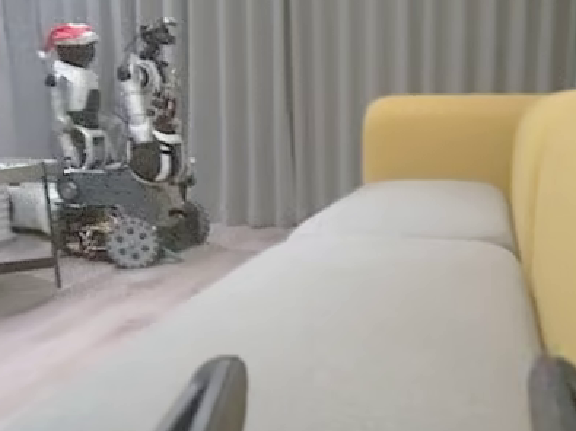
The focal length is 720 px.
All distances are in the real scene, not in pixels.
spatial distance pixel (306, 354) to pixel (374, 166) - 212 centimeters
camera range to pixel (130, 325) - 218 centimeters
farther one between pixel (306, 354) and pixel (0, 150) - pixel (0, 150)
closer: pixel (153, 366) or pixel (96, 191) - pixel (153, 366)
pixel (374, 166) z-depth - 287 centimeters
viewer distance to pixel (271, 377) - 74 centimeters
